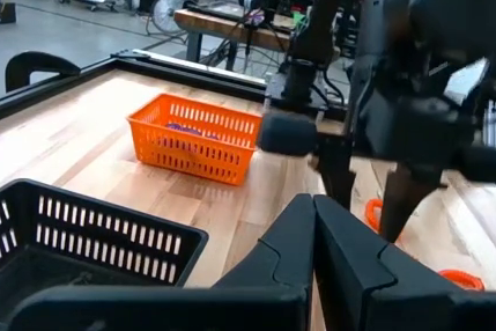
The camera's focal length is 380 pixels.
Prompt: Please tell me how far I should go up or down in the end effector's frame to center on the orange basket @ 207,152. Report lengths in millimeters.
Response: Move the gripper 93 mm down.

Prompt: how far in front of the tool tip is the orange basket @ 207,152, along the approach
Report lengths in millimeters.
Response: 303 mm ahead.

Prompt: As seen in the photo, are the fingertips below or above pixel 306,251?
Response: The fingertips appear above pixel 306,251 in the photo.

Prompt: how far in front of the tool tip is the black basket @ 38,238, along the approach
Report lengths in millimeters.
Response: 154 mm ahead.

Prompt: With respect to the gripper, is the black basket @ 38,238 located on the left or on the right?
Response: Left, no doubt.

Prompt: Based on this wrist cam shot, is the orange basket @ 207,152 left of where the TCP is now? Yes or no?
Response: yes

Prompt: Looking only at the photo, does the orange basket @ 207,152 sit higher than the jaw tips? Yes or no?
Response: Yes.

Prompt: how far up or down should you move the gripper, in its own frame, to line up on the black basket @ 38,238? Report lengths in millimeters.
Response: Move the gripper 111 mm down.

